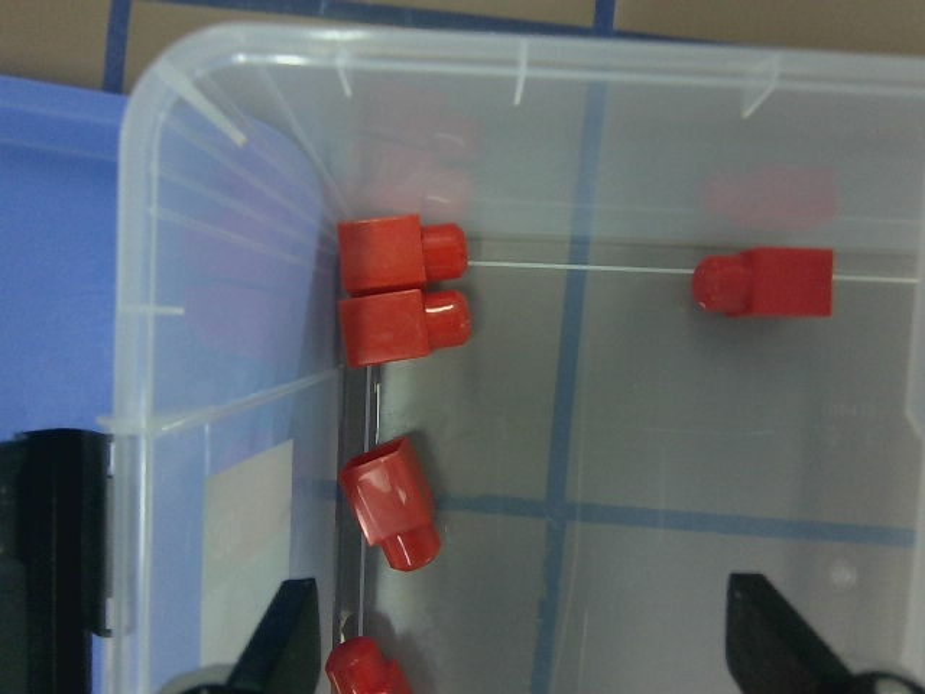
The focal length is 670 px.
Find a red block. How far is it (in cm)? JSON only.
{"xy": [769, 282], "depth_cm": 30.2}
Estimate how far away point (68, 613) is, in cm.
17.2
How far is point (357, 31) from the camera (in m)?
0.163
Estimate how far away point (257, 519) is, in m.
0.235
